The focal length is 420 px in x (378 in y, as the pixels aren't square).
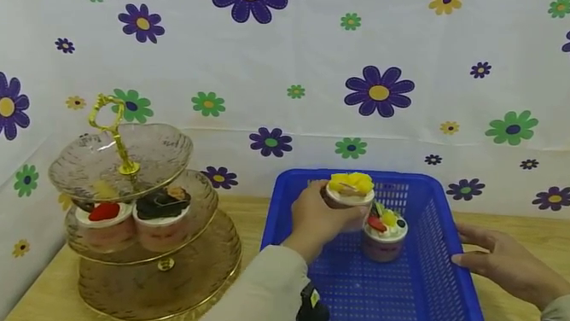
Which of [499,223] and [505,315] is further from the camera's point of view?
[499,223]

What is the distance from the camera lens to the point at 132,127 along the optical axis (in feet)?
1.85

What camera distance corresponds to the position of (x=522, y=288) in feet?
1.52

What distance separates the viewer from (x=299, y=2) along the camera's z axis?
0.52m

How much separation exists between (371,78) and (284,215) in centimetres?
25.4

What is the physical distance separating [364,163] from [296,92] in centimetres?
18.2

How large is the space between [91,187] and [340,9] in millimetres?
387

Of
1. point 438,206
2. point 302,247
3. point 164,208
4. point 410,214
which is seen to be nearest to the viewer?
point 302,247

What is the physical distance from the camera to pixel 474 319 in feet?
1.54

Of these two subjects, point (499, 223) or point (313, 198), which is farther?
point (499, 223)

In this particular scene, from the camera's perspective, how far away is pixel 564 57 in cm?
51.3

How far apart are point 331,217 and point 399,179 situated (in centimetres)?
22.6

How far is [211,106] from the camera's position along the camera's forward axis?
0.66m

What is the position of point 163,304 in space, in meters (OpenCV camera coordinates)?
(-0.171, 0.226, 0.627)

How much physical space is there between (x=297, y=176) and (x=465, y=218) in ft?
1.06

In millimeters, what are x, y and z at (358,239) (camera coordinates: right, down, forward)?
(122, 145, 694)

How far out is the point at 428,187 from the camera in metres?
0.67

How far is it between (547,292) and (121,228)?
0.51m

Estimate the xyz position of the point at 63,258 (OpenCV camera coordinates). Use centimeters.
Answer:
(-34.2, 16.8, 69.3)

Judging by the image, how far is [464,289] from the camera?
1.639ft

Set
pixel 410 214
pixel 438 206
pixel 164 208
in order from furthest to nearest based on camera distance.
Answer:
1. pixel 410 214
2. pixel 438 206
3. pixel 164 208

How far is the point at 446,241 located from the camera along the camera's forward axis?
22.47 inches
